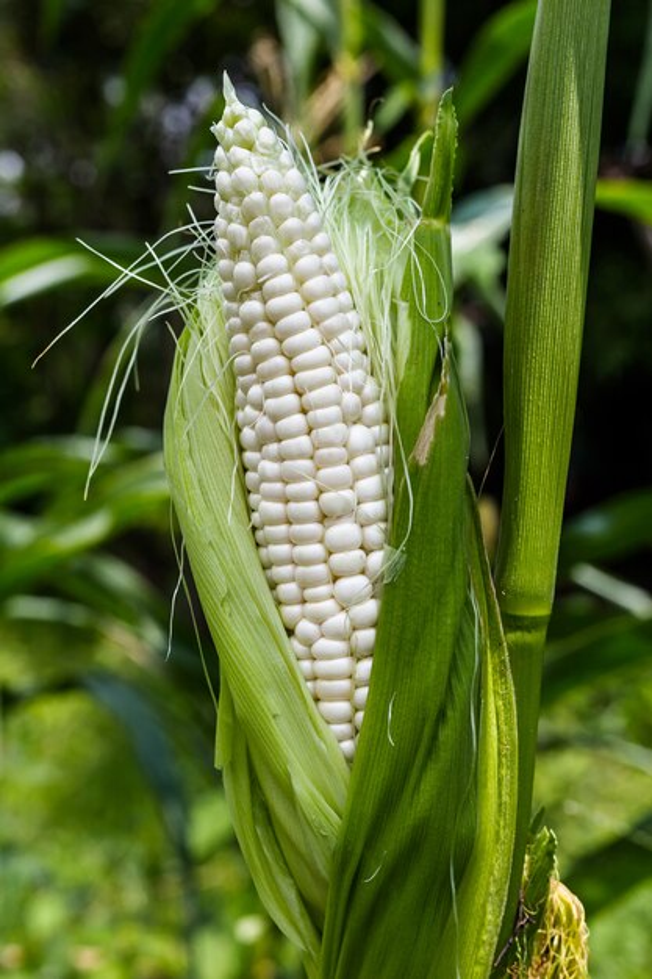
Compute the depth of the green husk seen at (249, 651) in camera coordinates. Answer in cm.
39.6 cm
